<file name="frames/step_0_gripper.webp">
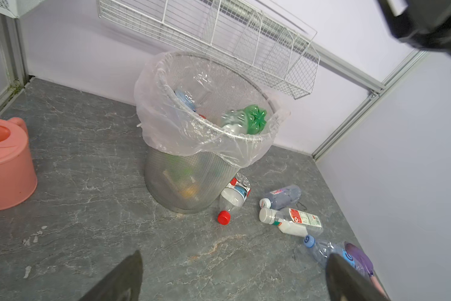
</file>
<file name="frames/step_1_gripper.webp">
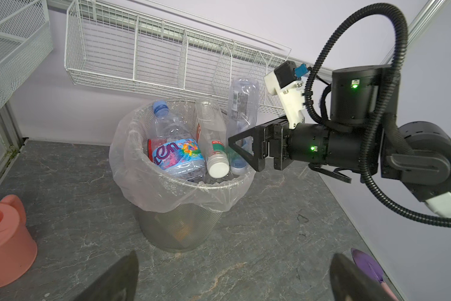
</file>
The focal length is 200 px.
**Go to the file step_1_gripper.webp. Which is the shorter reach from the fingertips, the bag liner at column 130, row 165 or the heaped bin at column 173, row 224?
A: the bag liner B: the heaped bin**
A: the bag liner

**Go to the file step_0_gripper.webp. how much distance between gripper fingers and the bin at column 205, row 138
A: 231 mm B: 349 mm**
A: 231 mm

